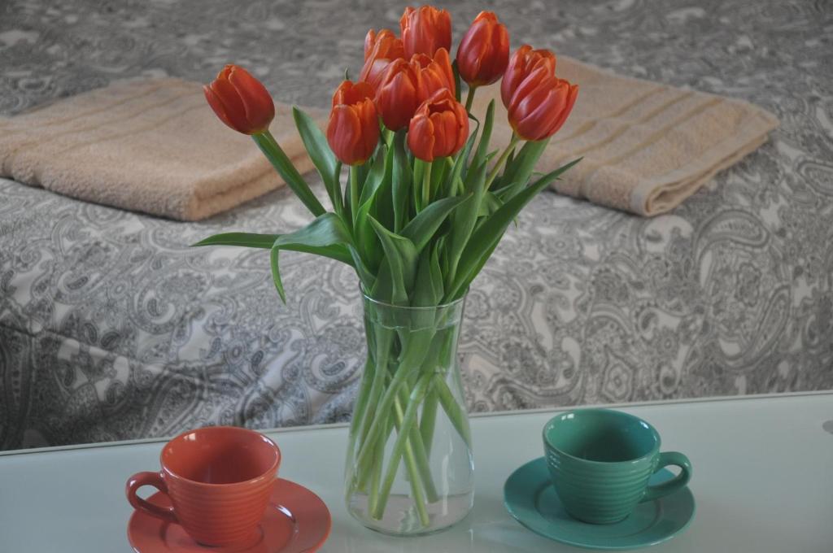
The green stem at pixel x=374, y=398 or the point at x=813, y=316: which one is farther away from the camera?
A: the green stem at pixel x=374, y=398
B: the point at x=813, y=316
=> B
When you look at this picture and think about how far things are from the camera, which would you say is nearer, the beige folded towel at pixel x=641, y=138 or the teal ceramic cup at pixel x=608, y=463?
A: the teal ceramic cup
B: the beige folded towel
=> A
Can you measure the orange ceramic cup at pixel x=212, y=483 to the green stem at pixel x=374, y=398?
A: 0.15 m
B: 0.27 m
C: 0.50 m
=> A
